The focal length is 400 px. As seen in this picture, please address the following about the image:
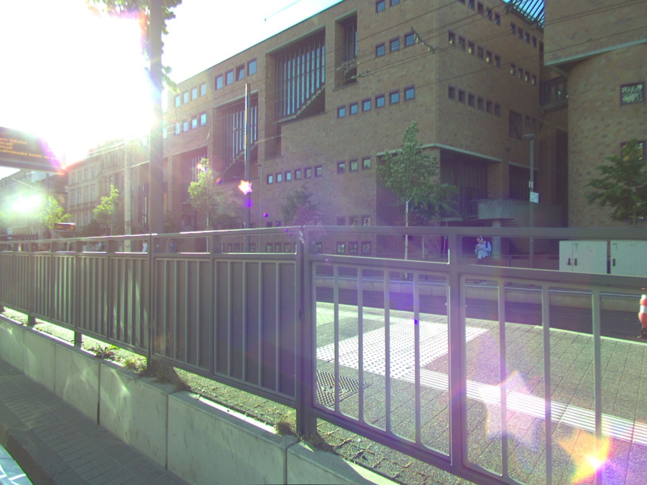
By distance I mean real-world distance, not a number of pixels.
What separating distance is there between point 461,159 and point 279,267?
19000mm

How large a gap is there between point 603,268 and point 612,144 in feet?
55.4

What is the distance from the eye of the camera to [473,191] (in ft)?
108

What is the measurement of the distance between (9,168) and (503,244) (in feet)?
107

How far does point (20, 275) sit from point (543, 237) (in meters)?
35.5

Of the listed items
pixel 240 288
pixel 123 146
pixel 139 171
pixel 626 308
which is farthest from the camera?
pixel 139 171

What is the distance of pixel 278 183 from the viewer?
3725 cm

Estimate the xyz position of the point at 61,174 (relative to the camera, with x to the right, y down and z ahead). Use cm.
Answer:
(-600, -151, 897)

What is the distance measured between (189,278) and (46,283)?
15.7 m

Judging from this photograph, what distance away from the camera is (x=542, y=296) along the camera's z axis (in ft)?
33.3

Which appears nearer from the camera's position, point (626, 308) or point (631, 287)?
point (626, 308)

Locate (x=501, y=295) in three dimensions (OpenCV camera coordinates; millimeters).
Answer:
(4613, 1330, 10734)

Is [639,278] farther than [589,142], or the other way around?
[589,142]

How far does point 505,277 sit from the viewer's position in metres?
13.6

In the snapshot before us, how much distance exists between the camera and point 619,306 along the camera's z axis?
362 inches

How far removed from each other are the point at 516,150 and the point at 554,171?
22.6 ft

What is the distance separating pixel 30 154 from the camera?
844cm

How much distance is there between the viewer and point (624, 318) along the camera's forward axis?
849 centimetres

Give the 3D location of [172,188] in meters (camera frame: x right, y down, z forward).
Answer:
(-18.73, -6.48, 49.08)

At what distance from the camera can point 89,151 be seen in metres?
66.0

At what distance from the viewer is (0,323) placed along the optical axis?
15.7ft

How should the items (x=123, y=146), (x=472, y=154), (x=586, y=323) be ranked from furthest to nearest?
(x=472, y=154)
(x=586, y=323)
(x=123, y=146)

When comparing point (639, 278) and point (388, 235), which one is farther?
point (388, 235)
